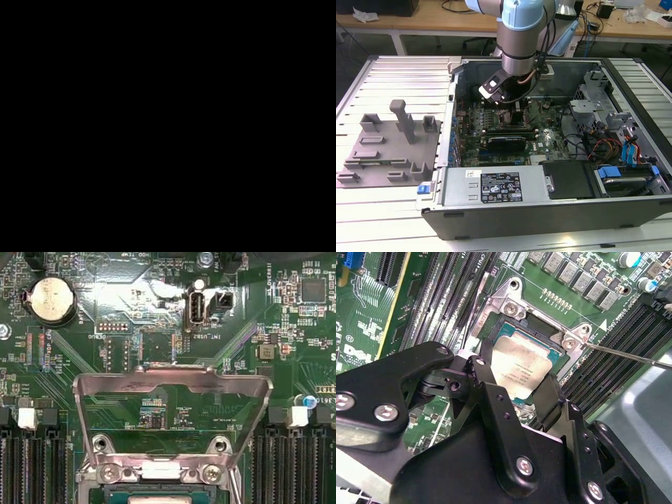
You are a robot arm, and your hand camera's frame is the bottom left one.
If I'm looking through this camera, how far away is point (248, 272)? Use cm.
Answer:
The camera is 17.0 cm from point (248, 272).
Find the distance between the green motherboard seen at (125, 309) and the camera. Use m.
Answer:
0.163 m.
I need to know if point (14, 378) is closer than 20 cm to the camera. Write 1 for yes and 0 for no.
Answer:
1
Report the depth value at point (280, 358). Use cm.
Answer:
Roughly 16.8 cm.
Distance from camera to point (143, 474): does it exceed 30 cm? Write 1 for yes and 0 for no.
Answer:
0
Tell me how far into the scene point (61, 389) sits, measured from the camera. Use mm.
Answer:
157 mm or so.
